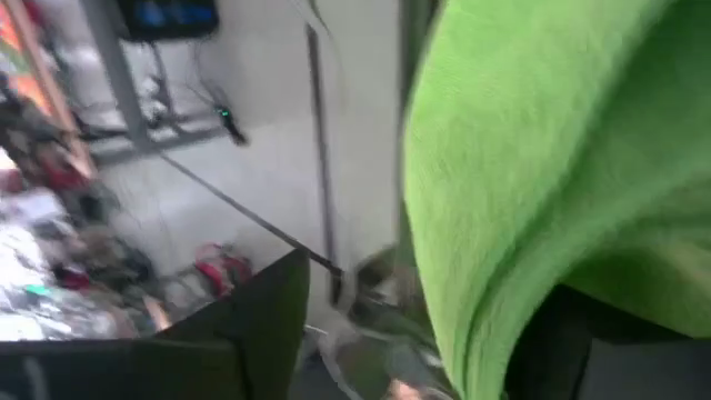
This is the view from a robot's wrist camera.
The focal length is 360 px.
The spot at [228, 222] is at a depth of 298 cm.
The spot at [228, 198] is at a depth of 282 cm.
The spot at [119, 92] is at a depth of 194 cm.
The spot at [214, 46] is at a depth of 214 cm.
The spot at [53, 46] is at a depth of 223 cm.
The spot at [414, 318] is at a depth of 30 cm.
